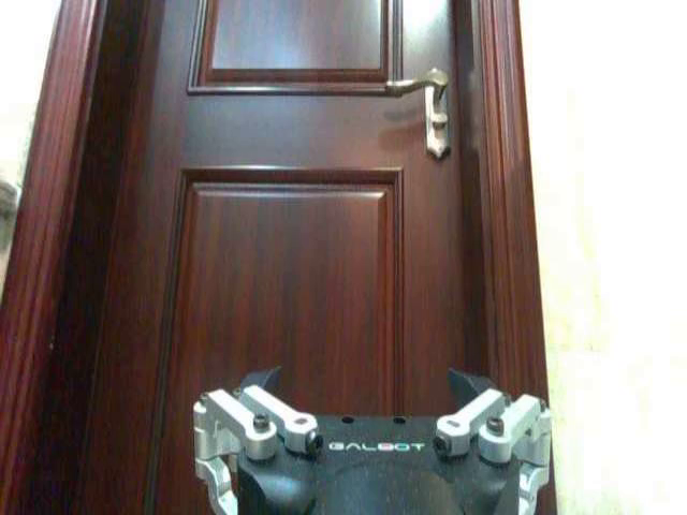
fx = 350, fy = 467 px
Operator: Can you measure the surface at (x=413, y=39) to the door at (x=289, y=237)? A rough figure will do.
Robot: 41 cm
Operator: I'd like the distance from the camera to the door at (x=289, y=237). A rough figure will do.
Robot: 67 cm
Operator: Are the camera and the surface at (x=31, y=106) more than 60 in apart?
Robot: No
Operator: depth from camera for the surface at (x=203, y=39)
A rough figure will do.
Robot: 75 cm
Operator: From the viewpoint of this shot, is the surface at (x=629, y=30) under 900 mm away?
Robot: Yes
